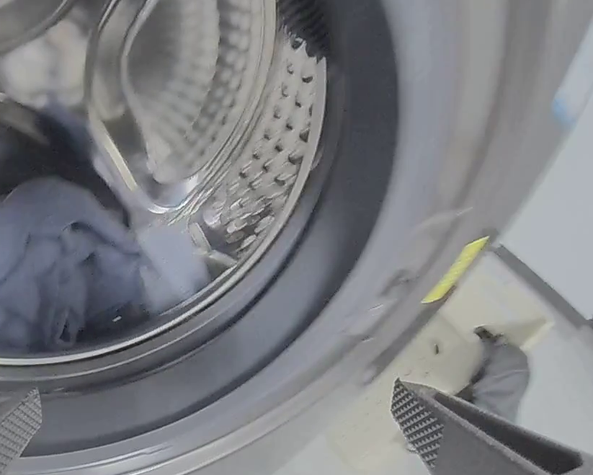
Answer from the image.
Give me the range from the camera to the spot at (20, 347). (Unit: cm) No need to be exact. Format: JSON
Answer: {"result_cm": 24}
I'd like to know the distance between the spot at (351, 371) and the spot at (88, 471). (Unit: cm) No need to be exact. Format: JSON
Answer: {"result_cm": 21}
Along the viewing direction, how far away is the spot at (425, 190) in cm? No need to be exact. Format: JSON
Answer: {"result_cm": 18}
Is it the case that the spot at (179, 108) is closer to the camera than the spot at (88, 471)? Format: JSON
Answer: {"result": false}
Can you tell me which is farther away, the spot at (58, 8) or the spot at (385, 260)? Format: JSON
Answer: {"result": "spot at (58, 8)"}
